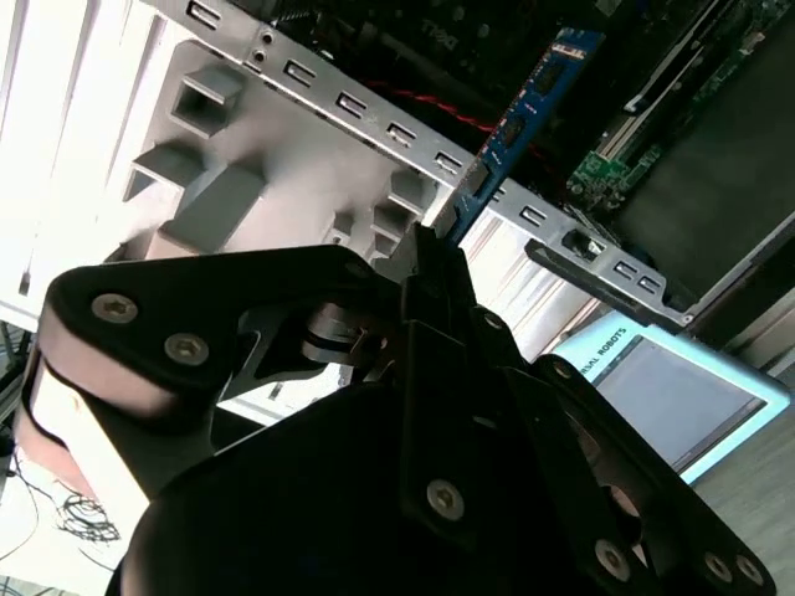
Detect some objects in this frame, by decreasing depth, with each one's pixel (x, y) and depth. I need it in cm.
light blue tablet: [695, 404]; 46.2 cm
green circuit board: [599, 181]; 36.2 cm

